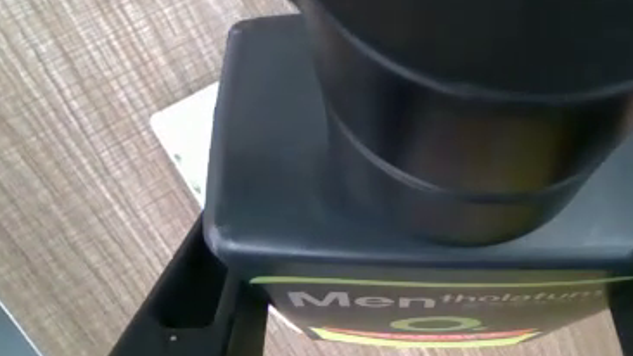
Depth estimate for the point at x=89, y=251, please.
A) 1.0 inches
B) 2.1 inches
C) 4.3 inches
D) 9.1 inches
D

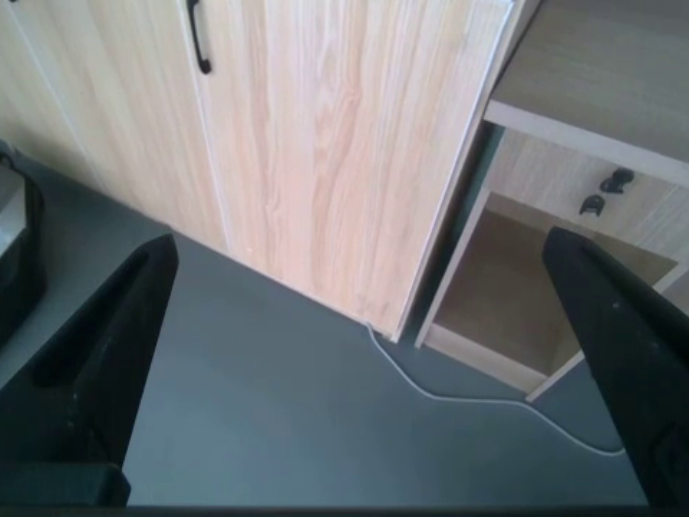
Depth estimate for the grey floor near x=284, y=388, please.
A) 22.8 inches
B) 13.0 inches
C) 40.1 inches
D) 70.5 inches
C

